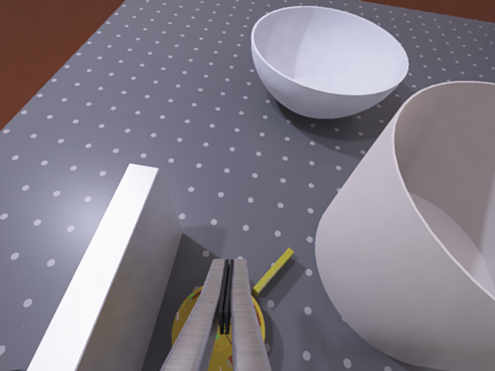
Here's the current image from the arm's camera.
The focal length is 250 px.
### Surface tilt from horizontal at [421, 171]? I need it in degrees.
89 deg

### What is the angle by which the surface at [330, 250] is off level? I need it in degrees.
89 deg

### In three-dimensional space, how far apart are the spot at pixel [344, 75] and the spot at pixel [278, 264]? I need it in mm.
392mm

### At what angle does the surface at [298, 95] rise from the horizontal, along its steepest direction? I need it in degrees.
77 deg

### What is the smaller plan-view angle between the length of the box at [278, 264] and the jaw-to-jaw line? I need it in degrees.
47 deg

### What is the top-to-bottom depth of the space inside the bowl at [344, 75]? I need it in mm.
96mm

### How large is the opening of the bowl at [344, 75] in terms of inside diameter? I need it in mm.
235mm

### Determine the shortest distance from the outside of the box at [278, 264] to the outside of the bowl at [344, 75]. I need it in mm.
197mm

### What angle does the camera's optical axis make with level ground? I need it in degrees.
58 deg

